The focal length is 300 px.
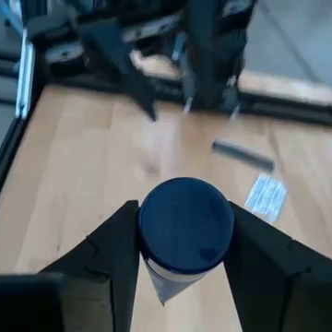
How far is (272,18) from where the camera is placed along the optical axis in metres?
3.665

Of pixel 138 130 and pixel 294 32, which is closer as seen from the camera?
pixel 138 130

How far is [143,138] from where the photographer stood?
0.561 metres

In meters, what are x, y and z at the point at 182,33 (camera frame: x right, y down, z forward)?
(0.014, -0.119, 0.269)

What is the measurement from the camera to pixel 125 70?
21.4cm

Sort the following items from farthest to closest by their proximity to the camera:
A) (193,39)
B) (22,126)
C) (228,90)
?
(228,90)
(22,126)
(193,39)

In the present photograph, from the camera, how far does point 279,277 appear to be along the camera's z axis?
0.215ft

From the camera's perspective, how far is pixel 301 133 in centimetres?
68.6

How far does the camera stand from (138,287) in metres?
0.378

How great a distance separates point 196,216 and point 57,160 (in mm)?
435

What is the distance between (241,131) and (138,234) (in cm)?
58.4

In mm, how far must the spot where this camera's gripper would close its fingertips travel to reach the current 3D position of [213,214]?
22

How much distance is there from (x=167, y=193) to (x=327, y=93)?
2.853 feet

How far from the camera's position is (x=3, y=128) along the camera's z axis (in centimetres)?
157.3

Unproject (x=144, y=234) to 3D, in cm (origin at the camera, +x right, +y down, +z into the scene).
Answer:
(-0.6, 2.0, 8.6)

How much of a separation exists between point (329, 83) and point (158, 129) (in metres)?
2.789

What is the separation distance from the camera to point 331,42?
11.577ft

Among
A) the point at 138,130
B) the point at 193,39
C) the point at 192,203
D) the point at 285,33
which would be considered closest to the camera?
the point at 192,203

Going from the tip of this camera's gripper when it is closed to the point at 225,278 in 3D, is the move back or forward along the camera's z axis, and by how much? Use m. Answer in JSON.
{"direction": "forward", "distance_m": 0.303}

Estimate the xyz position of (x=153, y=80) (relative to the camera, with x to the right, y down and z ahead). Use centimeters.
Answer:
(-2.8, -18.9, 66.2)

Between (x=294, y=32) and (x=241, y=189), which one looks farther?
(x=294, y=32)

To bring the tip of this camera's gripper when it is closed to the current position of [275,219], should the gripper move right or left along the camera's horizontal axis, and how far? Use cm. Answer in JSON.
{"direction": "right", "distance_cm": 17.3}

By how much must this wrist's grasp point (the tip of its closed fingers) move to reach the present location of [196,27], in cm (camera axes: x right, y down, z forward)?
(1.7, -12.1, 11.4)

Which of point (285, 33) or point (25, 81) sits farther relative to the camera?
point (285, 33)

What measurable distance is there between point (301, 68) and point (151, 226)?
3224 millimetres

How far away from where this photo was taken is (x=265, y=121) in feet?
2.249
